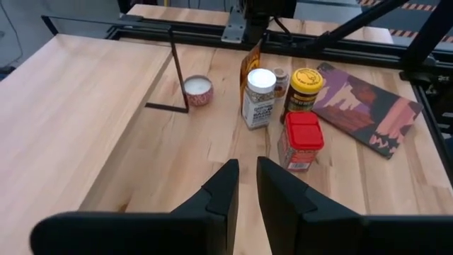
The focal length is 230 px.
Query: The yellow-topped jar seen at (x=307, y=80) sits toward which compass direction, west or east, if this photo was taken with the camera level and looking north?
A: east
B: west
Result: A
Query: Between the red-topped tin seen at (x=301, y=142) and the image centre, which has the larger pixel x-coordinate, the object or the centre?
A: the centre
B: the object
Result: B
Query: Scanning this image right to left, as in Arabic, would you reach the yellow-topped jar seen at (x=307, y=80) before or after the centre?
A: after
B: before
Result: B
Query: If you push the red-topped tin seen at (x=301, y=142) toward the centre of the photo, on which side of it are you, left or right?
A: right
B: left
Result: A
